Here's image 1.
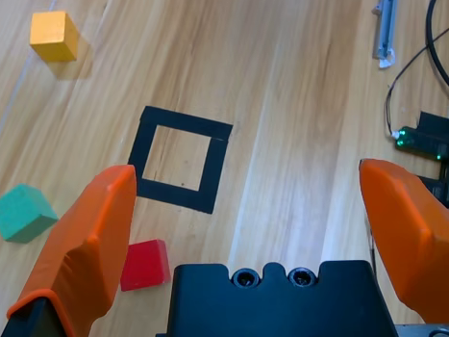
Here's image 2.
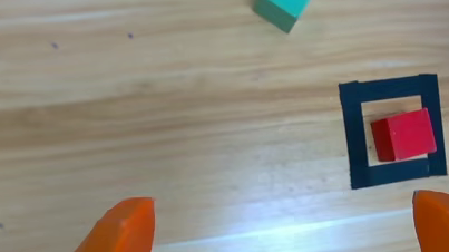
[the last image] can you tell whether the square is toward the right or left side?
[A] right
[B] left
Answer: A
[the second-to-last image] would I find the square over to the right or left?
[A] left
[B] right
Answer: A
